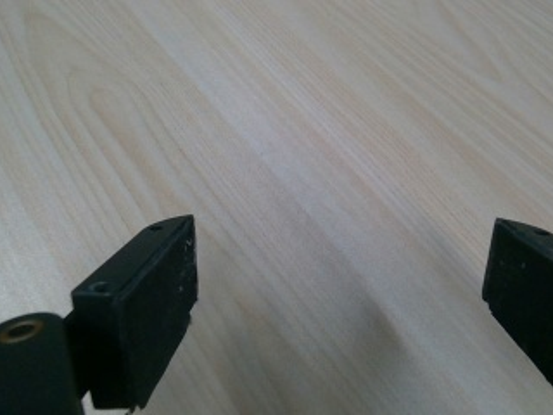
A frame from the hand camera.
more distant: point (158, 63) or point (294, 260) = point (158, 63)
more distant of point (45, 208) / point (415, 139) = point (415, 139)
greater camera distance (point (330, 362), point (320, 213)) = point (320, 213)
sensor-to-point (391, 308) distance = 12.5 cm
